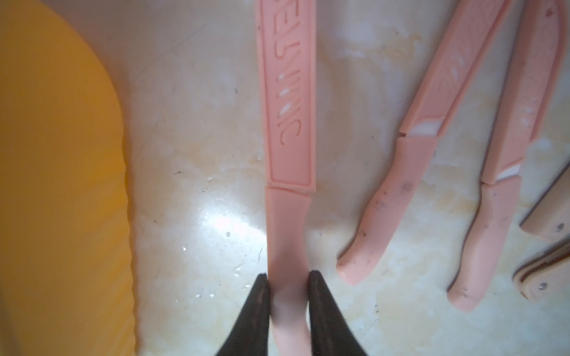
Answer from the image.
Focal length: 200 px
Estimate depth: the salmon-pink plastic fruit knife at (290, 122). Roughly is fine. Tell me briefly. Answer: 8 cm or so.
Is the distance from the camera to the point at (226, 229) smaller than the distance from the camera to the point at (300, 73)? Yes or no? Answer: no
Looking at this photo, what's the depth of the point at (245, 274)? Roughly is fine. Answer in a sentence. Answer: I'd say 12 cm.
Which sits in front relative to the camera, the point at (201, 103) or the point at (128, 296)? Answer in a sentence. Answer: It looks like the point at (201, 103) is nearer.
